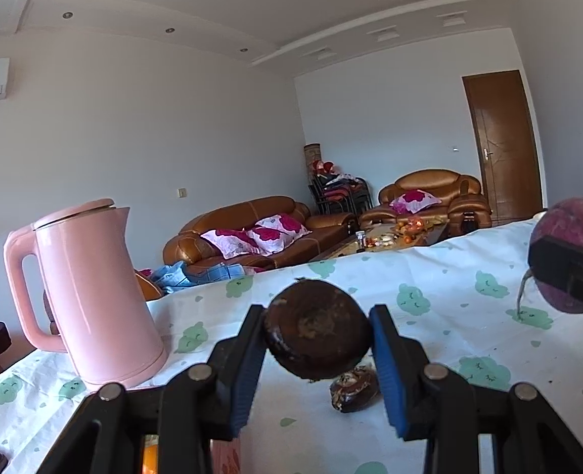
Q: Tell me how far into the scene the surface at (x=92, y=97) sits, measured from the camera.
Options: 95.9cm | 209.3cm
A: 209.3cm
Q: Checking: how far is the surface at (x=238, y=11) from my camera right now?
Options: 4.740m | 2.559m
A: 2.559m
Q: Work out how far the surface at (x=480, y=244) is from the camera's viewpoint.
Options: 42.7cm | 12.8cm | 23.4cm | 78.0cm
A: 42.7cm
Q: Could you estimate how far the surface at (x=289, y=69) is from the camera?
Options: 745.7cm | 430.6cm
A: 430.6cm
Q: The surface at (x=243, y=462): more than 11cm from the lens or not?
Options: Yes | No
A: Yes
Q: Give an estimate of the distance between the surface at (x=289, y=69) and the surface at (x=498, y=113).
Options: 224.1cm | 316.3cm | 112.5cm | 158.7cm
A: 316.3cm
